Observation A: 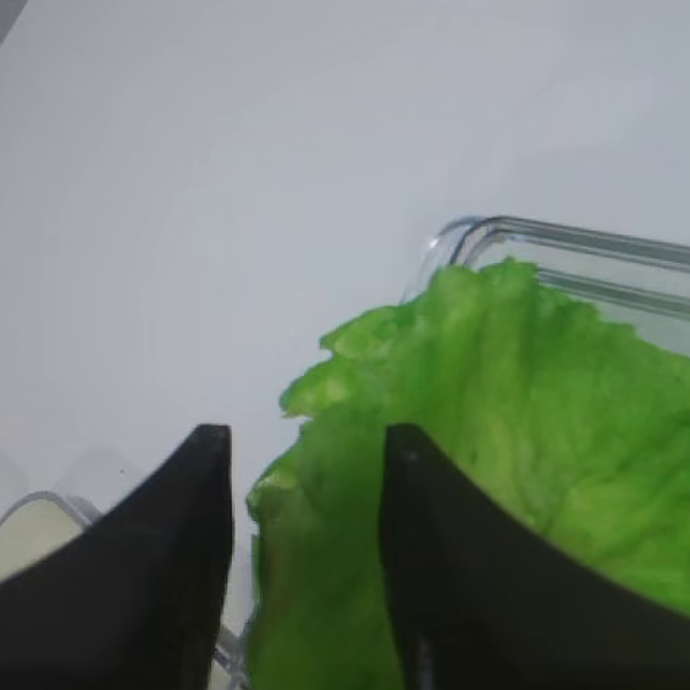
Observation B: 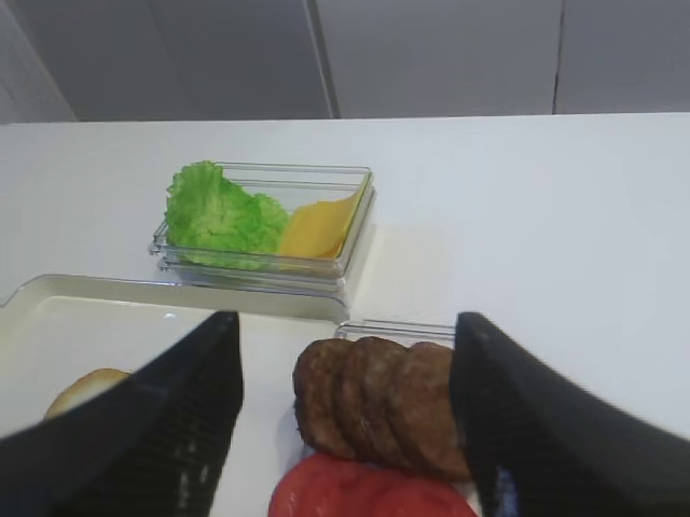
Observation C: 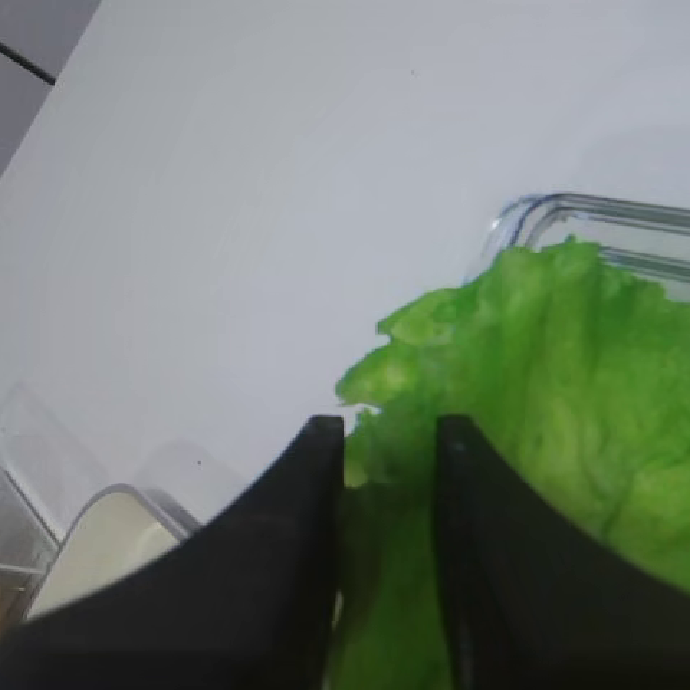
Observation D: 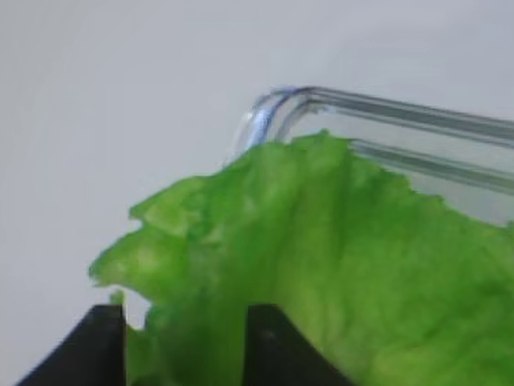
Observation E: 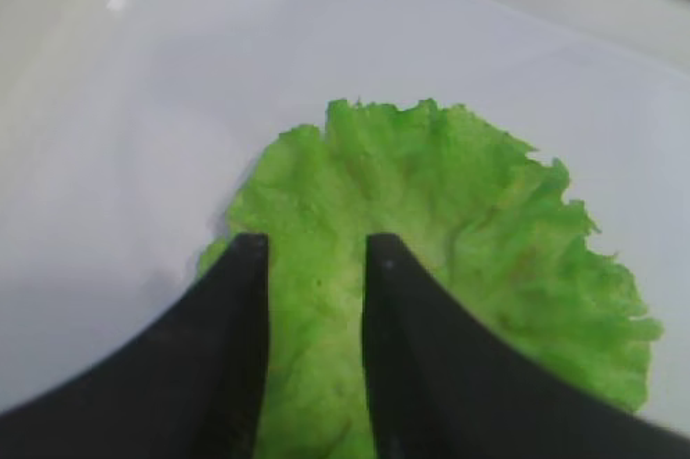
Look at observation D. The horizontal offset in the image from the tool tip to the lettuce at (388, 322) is 1.7 inches right.
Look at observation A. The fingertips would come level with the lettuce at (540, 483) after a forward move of 1.1 inches.
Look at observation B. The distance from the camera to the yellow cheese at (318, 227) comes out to 20.8 inches.
